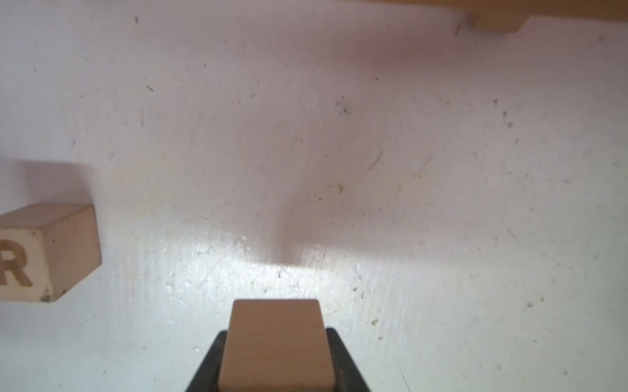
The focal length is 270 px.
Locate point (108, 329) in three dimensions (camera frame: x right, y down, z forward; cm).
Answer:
(-10.8, 6.6, 13.3)

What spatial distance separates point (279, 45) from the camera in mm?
111

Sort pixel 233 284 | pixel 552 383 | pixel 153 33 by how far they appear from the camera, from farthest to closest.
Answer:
pixel 552 383
pixel 233 284
pixel 153 33

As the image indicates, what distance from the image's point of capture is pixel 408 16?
114mm

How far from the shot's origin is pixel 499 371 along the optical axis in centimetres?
16.0

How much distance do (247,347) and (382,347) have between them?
0.098 metres

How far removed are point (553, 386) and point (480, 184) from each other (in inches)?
4.57

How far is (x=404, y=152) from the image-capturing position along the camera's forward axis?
12.7 cm

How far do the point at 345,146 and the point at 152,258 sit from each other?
10.6 centimetres

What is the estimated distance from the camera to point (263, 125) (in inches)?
4.63

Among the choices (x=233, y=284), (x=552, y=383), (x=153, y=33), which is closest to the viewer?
(x=153, y=33)

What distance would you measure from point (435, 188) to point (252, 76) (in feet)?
0.309

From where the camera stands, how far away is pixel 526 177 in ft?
0.443

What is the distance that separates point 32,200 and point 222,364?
12.4 centimetres

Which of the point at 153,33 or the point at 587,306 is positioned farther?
the point at 587,306

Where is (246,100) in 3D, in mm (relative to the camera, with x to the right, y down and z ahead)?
(-30, -39, 114)

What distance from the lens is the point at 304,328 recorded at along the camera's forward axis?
0.282 ft

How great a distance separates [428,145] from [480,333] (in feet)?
0.317

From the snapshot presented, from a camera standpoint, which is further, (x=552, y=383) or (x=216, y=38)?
(x=552, y=383)

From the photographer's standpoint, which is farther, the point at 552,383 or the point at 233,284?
the point at 552,383

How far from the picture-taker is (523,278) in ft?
0.483

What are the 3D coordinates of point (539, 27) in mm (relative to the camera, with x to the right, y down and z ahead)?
(90, -64, 121)

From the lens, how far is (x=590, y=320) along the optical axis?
0.512 ft
